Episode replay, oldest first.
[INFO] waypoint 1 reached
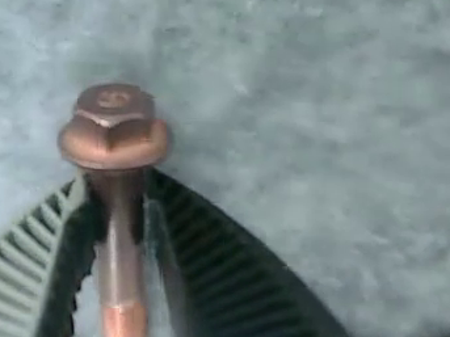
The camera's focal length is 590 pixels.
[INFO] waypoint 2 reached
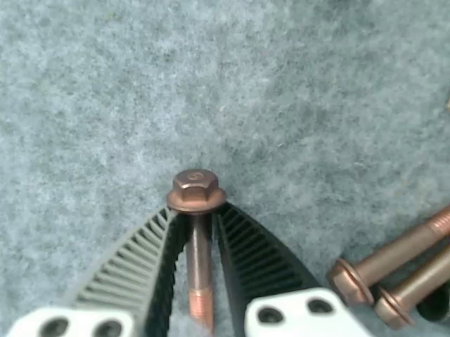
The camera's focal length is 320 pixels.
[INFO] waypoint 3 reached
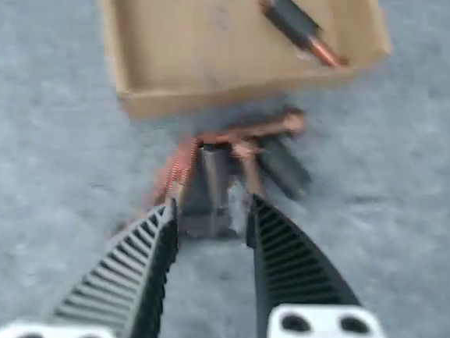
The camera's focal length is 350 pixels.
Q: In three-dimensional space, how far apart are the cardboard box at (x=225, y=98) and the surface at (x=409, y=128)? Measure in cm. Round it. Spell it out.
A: eleven centimetres
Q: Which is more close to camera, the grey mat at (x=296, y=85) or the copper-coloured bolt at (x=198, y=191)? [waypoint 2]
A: the copper-coloured bolt
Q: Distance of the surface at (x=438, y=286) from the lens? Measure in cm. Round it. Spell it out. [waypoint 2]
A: twelve centimetres
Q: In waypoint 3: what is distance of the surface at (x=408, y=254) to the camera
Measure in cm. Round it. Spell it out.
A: twenty centimetres
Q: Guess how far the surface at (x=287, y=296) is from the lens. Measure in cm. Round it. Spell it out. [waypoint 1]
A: nine centimetres
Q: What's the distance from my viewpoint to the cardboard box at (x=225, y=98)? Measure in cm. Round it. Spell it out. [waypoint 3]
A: twenty-one centimetres
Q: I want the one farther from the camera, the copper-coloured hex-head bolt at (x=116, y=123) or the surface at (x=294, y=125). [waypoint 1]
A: the surface at (x=294, y=125)
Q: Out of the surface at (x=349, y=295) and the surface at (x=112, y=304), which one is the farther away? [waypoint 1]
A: the surface at (x=349, y=295)
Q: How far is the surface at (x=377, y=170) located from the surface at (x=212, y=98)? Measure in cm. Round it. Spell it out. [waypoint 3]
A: eleven centimetres
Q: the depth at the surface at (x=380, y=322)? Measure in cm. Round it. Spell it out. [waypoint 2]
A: fourteen centimetres
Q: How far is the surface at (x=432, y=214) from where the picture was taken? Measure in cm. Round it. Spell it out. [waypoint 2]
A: thirteen centimetres
